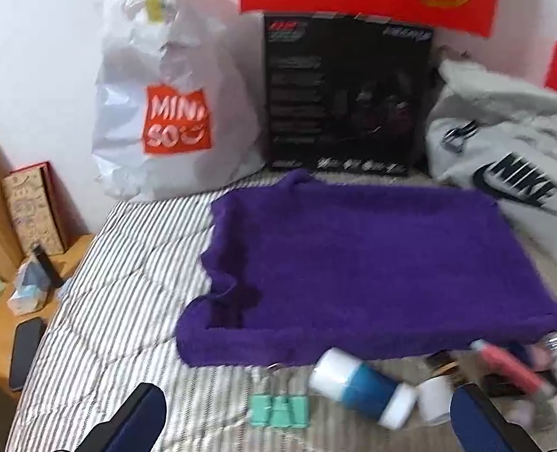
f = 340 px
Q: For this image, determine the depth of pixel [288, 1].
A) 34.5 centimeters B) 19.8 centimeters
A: A
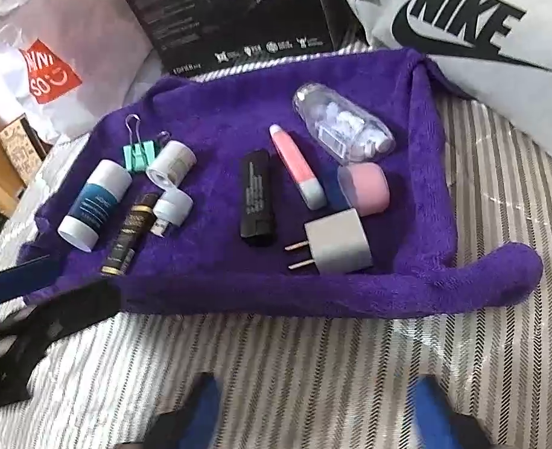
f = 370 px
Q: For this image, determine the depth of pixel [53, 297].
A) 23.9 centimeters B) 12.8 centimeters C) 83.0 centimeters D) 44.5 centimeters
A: B
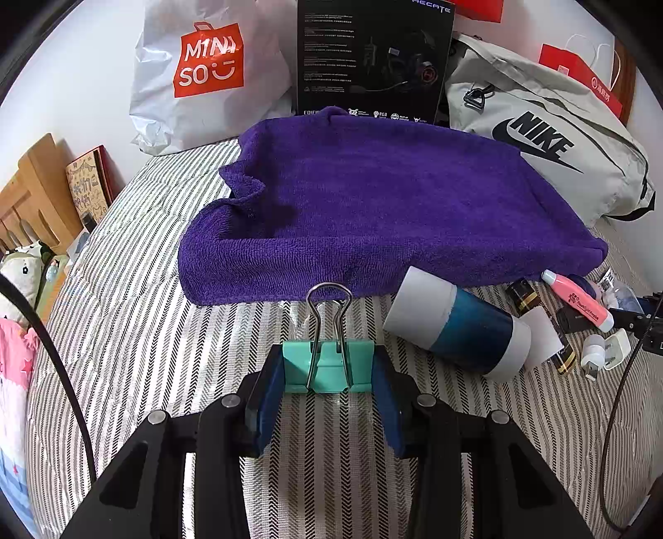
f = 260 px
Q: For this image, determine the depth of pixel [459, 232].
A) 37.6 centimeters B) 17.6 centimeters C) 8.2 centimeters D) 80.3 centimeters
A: B
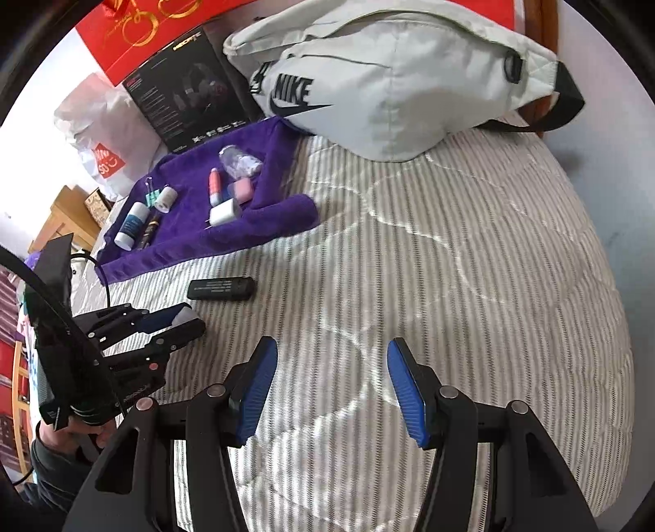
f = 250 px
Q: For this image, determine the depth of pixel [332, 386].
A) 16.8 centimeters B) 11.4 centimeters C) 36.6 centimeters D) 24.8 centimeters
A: A
